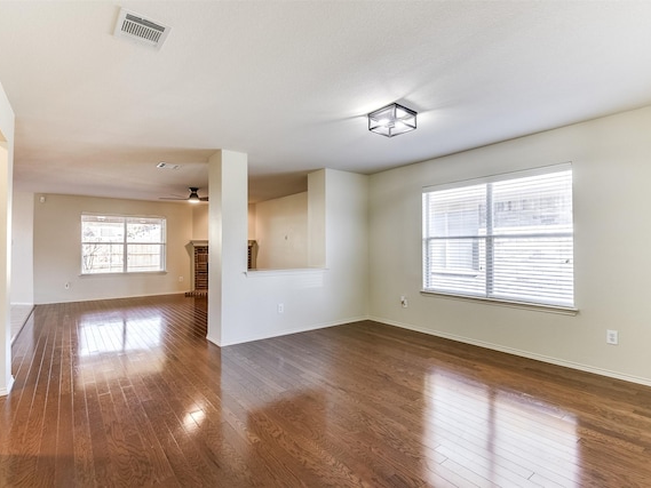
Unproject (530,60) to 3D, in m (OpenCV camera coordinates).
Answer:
(1.33, -1.20, 2.16)

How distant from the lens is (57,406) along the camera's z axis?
2.60 m

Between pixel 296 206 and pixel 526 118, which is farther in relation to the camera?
pixel 296 206

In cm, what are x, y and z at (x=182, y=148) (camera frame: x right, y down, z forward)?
(-172, -116, 409)

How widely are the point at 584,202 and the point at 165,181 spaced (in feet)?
19.7

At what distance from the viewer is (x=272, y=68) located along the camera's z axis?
228cm

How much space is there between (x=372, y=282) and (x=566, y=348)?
2804mm

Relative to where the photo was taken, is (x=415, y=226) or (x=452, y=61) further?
(x=415, y=226)

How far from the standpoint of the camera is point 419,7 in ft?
5.58

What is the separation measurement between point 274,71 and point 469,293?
11.1ft

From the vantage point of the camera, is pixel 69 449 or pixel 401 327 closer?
pixel 69 449

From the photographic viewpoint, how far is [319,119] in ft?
10.4

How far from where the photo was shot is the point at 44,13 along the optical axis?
1.74 metres

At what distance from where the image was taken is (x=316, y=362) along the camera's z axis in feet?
11.6

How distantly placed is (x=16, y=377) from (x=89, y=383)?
2.48 feet

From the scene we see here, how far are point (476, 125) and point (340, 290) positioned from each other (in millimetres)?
3062

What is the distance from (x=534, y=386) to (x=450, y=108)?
252cm

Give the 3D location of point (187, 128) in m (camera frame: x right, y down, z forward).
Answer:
(-1.40, -1.17, 3.43)

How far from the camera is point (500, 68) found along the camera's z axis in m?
2.26

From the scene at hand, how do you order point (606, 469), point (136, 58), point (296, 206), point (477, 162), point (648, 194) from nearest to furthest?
point (606, 469), point (136, 58), point (648, 194), point (477, 162), point (296, 206)

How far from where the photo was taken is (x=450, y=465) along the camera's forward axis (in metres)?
1.86

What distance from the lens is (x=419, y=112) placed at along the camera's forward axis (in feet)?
9.85

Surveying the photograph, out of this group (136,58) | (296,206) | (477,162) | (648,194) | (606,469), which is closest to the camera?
(606,469)
